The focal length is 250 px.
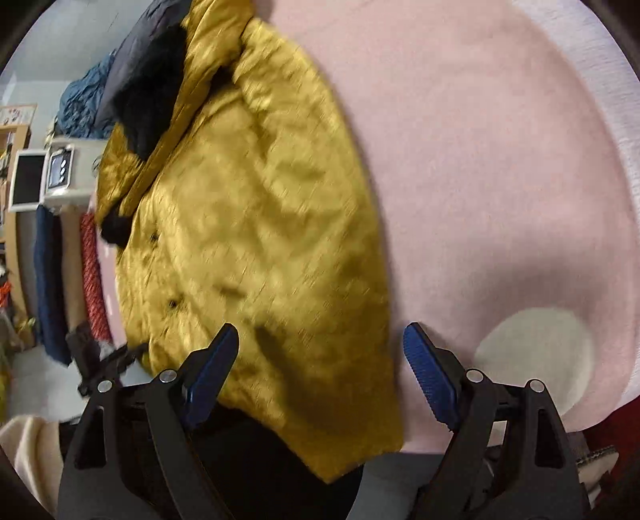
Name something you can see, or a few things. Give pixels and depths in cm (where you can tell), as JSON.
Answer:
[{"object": "red patterned cloth", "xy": [90, 280]}, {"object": "bed cover", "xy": [499, 180], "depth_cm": 9.4}, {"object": "white appliance", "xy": [60, 171]}]

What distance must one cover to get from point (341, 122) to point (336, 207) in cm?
5.0

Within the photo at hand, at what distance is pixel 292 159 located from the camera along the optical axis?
13.9cm

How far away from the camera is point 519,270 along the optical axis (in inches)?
3.68

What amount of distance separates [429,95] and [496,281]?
10.5 cm

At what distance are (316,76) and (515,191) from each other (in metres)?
0.133

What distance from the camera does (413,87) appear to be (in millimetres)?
106

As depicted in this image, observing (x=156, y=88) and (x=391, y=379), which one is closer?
(x=391, y=379)

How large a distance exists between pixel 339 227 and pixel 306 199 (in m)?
0.026

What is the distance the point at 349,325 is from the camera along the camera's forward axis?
13.8 cm

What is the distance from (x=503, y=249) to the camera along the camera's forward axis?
0.097 m

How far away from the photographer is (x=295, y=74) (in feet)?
0.425

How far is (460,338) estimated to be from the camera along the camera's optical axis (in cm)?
11.2

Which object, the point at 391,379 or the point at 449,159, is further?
the point at 391,379

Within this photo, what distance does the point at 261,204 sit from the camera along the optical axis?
0.509ft

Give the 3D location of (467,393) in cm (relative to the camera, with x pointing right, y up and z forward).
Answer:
(5.2, -4.7, 6.7)

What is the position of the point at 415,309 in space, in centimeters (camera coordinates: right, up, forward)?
(5.2, -2.6, 12.4)
